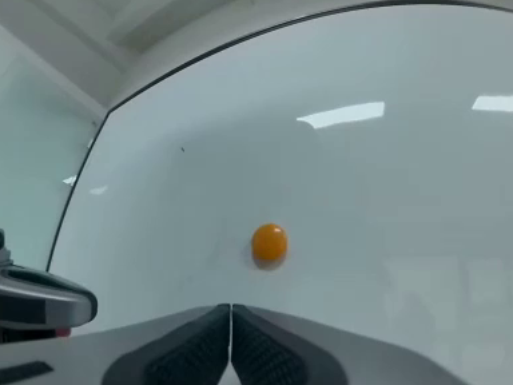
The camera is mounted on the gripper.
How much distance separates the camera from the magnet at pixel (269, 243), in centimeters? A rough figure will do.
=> The depth is 16 cm.
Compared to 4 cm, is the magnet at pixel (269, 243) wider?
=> No.
